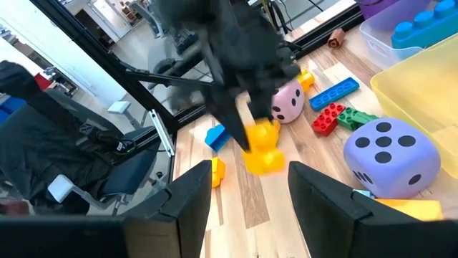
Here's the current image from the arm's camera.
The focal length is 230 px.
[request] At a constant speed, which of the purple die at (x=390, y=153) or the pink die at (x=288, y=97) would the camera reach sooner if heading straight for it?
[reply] the purple die
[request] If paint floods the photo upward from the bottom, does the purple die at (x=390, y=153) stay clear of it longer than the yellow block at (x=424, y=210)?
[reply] yes
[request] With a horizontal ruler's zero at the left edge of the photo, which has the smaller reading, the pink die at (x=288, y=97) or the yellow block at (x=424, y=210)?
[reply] the pink die
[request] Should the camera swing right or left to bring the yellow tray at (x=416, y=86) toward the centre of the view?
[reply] right
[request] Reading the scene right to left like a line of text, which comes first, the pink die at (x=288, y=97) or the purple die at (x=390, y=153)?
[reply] the purple die
